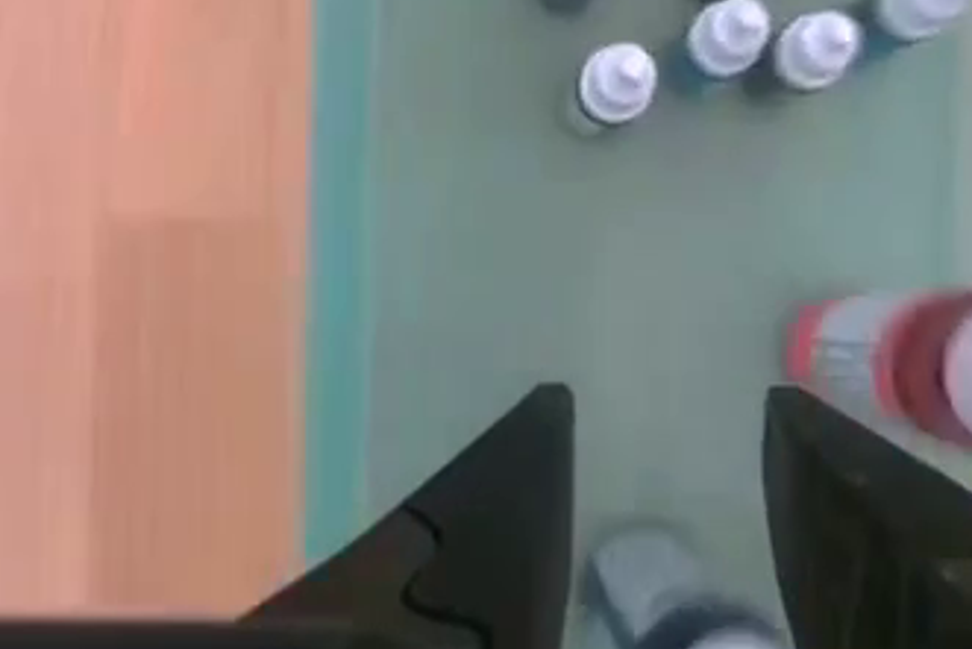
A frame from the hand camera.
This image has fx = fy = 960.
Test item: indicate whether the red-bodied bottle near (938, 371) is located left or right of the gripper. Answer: Right, that's it.
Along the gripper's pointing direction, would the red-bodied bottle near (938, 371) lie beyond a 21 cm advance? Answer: no
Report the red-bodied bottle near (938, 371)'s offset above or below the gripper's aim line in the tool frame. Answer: The gripper should go 3.1 cm down.
